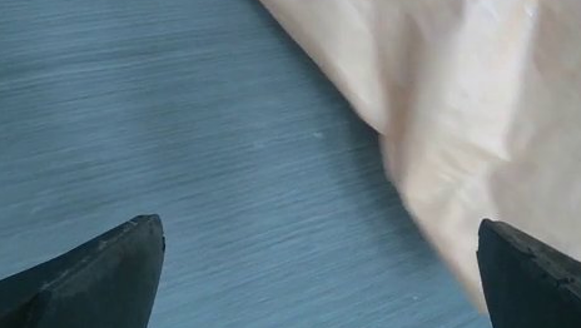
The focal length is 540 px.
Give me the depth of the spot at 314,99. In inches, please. 11.6 in
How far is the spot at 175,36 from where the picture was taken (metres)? 0.262 m
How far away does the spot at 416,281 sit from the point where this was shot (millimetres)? 336 mm
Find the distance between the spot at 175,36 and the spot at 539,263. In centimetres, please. 20.5 cm
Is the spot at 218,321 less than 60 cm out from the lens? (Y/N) Y
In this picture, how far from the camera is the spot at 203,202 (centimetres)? 27.6 cm
